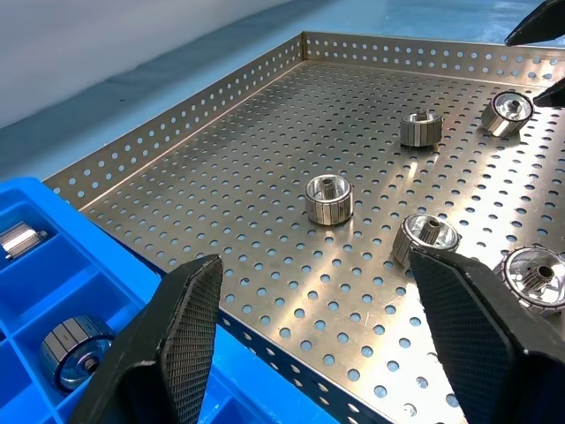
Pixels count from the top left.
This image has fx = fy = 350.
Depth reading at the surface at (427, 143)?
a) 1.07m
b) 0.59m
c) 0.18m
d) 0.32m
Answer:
d)
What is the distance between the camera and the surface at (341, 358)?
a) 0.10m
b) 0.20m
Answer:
b)
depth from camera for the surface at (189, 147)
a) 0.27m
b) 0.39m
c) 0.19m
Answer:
b)
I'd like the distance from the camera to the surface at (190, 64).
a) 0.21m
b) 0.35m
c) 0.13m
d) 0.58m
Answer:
d)
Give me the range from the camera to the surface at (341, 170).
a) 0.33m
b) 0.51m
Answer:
a)
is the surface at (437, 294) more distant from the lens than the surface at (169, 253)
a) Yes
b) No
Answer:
b)
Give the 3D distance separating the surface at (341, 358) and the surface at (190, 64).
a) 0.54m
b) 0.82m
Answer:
a)
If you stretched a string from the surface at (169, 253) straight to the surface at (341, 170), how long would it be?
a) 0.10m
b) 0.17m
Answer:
b)
